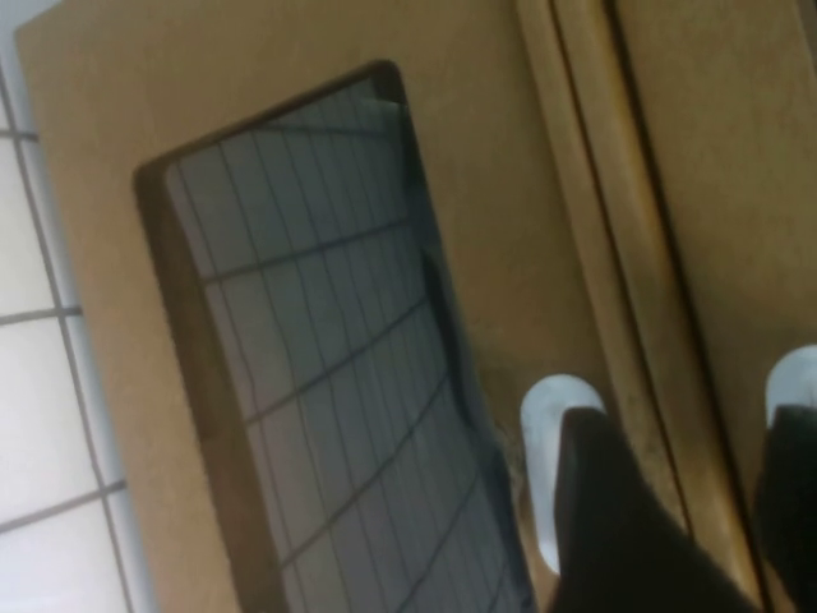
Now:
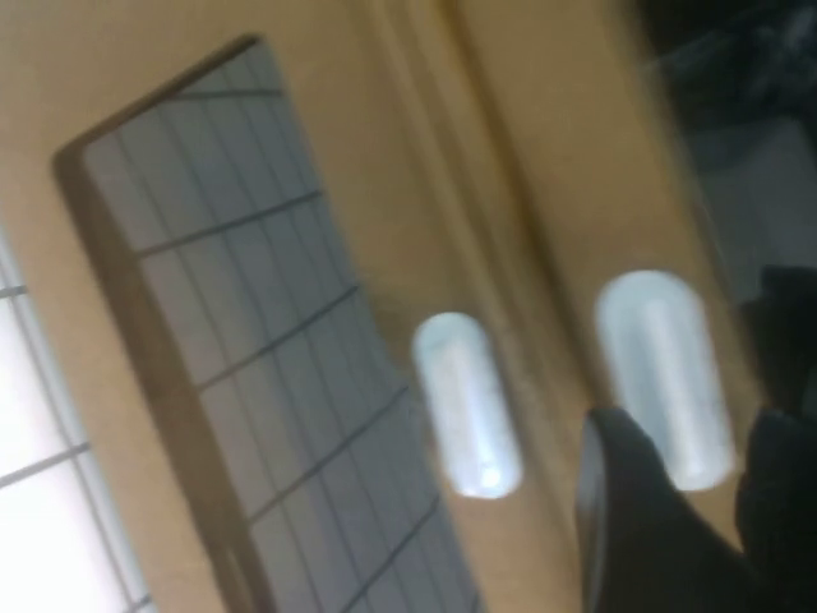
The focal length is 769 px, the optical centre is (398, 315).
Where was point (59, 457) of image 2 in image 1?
[87, 497]
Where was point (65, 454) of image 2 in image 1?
[95, 493]
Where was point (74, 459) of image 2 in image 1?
[104, 500]
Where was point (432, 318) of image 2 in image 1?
[545, 379]
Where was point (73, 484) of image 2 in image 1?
[100, 527]
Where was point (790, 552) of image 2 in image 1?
on the gripper
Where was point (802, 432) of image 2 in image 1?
on the gripper
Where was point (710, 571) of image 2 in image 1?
on the gripper
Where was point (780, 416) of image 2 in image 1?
on the gripper
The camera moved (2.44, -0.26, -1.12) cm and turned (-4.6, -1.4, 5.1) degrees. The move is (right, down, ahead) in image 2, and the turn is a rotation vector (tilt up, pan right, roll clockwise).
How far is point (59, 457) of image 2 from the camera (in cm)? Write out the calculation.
Match in image 1: (87, 497)
Lens distortion: small
Without the rotation = (87, 497) rotated by (4.6, 1.4, -5.1) degrees = (128, 457)
Disparity in x = 128 − 59 = 69 px
Pixels from centre = 128 − 398 = -270 px
Depth = (focal length × move right − pixels from centre × move ahead) ÷ disparity = (769 × 2.44 − (-270) × (-1.12)) ÷ 69 = (1876.36 − 302.4) ÷ 69 = 1573.96 ÷ 69 = 22.8 cm
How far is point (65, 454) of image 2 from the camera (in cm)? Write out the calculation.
Match in image 1: (95, 493)
Lens distortion: small
Without the rotation = (95, 493) rotated by (4.6, 1.4, -5.1) degrees = (135, 452)
Disparity in x = 135 − 65 = 70 px
Pixels from centre = 135 − 398 = -263 px
Depth = (focal length × move right − pixels from centre × move ahead) ÷ disparity = (769 × 2.44 − (-263) × (-1.12)) ÷ 70 = (1876.36 − 294.56) ÷ 70 = 1581.8 ÷ 70 = 22.6 cm
